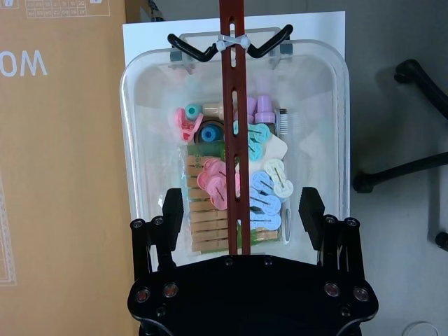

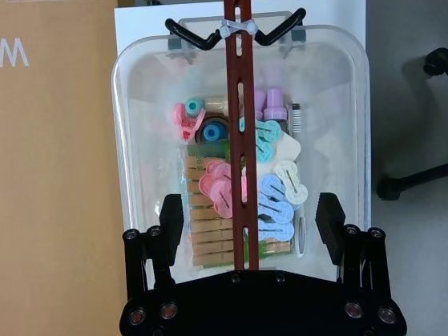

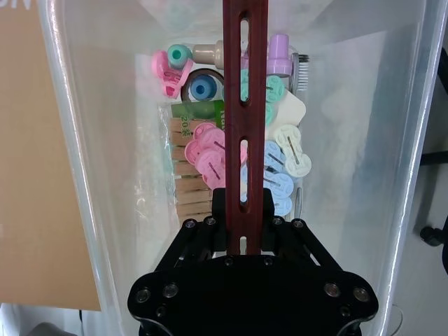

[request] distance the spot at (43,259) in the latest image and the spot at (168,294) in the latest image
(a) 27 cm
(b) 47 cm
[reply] (b) 47 cm
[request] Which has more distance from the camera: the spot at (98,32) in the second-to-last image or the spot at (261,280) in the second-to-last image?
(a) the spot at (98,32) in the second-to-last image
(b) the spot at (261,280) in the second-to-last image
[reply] (a) the spot at (98,32) in the second-to-last image
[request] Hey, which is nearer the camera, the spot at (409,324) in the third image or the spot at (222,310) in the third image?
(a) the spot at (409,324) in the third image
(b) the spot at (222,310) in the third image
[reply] (b) the spot at (222,310) in the third image
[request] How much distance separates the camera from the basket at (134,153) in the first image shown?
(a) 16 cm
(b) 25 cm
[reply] (b) 25 cm
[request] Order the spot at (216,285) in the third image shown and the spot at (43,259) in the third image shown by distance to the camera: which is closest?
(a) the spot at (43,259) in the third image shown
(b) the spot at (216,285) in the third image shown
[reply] (b) the spot at (216,285) in the third image shown
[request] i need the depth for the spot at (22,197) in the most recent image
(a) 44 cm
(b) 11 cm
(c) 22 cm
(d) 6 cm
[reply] (a) 44 cm
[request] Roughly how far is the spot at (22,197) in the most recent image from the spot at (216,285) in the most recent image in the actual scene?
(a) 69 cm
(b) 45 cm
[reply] (b) 45 cm
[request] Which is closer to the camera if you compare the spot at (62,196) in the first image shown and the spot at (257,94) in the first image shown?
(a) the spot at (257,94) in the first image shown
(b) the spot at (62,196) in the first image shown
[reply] (a) the spot at (257,94) in the first image shown
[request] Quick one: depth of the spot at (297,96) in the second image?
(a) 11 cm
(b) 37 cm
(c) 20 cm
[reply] (b) 37 cm
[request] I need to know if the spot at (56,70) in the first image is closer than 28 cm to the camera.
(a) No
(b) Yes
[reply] (a) No
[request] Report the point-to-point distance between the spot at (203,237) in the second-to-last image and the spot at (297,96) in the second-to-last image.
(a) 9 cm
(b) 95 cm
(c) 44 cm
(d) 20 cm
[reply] (d) 20 cm
